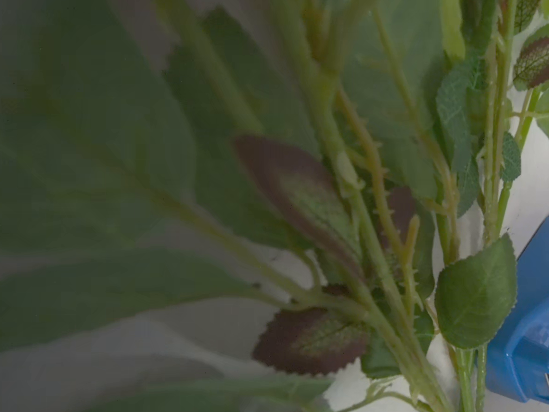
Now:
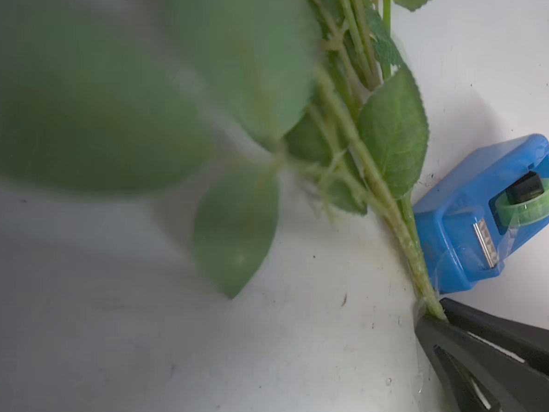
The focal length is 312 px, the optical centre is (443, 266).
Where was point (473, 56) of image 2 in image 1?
out of view
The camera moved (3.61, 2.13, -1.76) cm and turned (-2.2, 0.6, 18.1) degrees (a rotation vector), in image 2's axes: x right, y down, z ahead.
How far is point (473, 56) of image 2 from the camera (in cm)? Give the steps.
Same point in image 1: out of view, so can't triangulate
Depth ≈ 25.5 cm
